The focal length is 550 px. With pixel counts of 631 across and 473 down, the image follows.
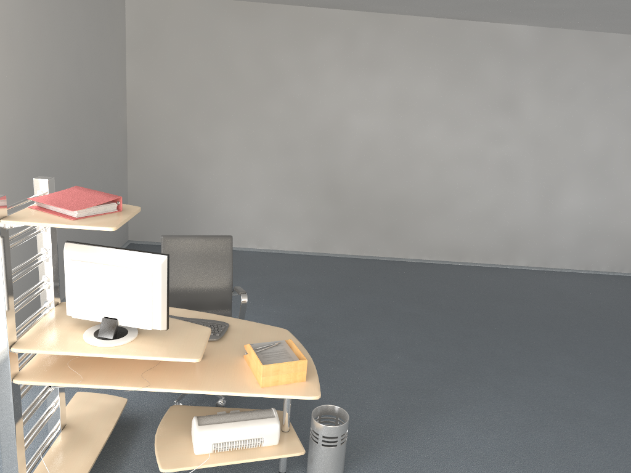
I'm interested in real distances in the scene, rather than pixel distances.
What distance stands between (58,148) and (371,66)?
3622 mm

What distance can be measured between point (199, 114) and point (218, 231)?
147cm

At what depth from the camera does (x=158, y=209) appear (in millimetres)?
6906

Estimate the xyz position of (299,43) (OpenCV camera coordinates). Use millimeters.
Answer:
(-185, -2271, 6424)

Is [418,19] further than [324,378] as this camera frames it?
Yes

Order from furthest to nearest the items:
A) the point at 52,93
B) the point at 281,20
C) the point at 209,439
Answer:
the point at 281,20, the point at 52,93, the point at 209,439

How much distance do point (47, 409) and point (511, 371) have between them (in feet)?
11.1

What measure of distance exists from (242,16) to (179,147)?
1.71 meters

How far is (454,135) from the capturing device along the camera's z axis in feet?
22.2

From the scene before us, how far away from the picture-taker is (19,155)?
409 centimetres

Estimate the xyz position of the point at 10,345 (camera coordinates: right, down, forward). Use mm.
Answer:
(-1354, 485, 2423)

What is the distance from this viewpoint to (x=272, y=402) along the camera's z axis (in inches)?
147

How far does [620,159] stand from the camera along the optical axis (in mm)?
6894

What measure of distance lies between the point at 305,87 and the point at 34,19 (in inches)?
123

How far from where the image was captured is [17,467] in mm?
2574

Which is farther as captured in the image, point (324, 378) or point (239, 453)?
point (324, 378)

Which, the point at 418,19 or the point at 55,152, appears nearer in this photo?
the point at 55,152

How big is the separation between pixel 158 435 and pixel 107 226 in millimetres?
1234

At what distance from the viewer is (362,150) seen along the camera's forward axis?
267 inches

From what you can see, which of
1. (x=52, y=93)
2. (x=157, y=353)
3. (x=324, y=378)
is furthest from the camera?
(x=52, y=93)

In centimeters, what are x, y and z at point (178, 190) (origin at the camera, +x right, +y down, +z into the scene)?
(-172, -58, 685)

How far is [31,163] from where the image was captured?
4.29 m

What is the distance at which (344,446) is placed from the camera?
3008 mm
